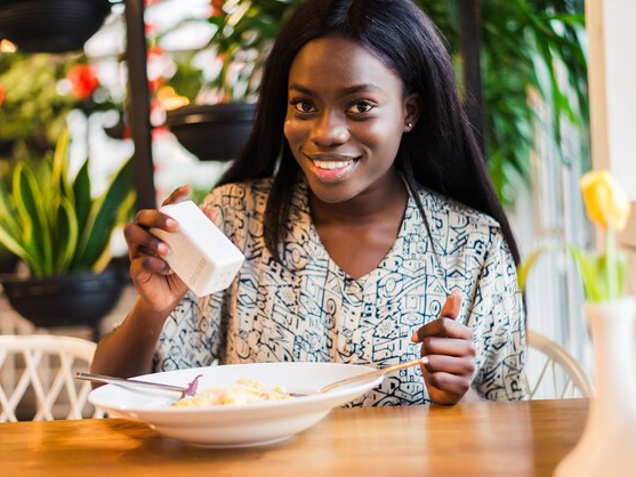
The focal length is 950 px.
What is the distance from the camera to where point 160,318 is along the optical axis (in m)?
1.45

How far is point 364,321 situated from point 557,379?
0.37m

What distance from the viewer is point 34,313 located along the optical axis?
7.73 feet

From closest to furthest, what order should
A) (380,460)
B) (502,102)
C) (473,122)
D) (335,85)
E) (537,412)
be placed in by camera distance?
(380,460)
(537,412)
(335,85)
(473,122)
(502,102)

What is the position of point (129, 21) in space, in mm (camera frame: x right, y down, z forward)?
(-440, -508, 2204)

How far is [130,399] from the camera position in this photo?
43.9 inches

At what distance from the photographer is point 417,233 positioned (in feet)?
5.49

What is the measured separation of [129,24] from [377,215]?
87 centimetres

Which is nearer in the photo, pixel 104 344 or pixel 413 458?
pixel 413 458

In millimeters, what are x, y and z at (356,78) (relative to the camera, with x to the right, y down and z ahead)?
(61, -254, 1499)

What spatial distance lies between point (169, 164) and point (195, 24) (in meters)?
0.96

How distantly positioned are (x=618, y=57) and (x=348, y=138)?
0.71m

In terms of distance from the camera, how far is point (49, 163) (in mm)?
2887

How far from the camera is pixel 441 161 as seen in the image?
5.59ft

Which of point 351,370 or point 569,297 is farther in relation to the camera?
point 569,297

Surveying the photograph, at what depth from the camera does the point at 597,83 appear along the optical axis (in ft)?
6.38

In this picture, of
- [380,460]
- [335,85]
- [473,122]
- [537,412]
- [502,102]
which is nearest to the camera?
[380,460]

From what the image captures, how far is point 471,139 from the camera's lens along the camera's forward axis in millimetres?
1669

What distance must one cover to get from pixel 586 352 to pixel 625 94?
5.38 feet

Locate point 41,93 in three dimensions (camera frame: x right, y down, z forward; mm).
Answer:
(-1092, -575, 3726)

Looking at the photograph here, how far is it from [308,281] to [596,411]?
941 mm

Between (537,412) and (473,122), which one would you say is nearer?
(537,412)

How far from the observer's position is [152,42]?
3.18 m
